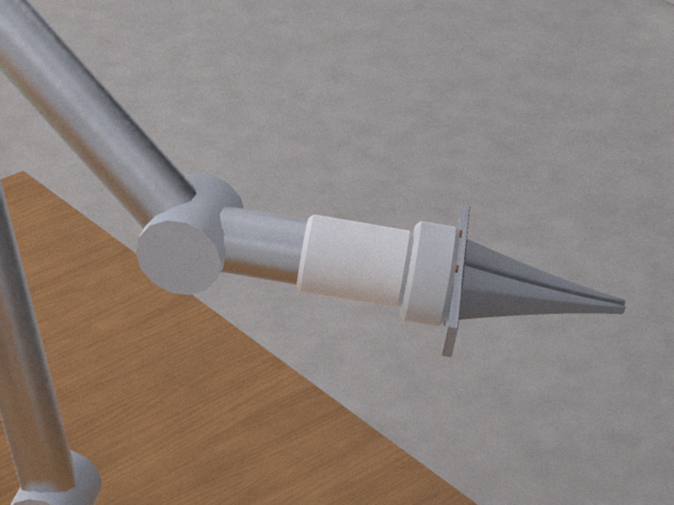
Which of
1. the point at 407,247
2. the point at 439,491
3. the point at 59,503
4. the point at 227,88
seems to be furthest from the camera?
the point at 227,88

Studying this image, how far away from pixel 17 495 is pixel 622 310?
1.535 ft

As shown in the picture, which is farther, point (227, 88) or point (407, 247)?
point (227, 88)

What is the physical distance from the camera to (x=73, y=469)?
4.222ft

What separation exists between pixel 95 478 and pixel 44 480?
0.054m

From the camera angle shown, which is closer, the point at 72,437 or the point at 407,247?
the point at 407,247

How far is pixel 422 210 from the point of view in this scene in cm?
313.8

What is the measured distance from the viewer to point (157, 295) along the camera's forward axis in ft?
5.601

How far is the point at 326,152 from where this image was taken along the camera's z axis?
10.845 feet

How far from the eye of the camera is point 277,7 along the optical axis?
3828 millimetres

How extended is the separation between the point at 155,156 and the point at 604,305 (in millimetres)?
290

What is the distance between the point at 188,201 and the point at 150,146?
4.1cm

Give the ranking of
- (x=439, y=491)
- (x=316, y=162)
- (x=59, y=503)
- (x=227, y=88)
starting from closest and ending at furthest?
(x=59, y=503) < (x=439, y=491) < (x=316, y=162) < (x=227, y=88)

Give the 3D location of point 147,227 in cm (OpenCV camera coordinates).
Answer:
(-11.5, -1.5, 108.1)

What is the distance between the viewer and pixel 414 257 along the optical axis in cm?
107.7

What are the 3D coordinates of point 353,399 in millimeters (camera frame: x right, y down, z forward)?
(25, 221, 2684)

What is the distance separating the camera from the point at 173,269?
1.090 meters

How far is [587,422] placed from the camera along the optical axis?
264.2 centimetres

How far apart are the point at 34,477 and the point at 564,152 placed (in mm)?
2174

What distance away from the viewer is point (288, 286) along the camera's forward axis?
293.5 centimetres

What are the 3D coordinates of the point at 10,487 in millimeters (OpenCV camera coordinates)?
(-269, 194, 1471)

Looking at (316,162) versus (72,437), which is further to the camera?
(316,162)

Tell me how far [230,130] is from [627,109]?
77.0 cm
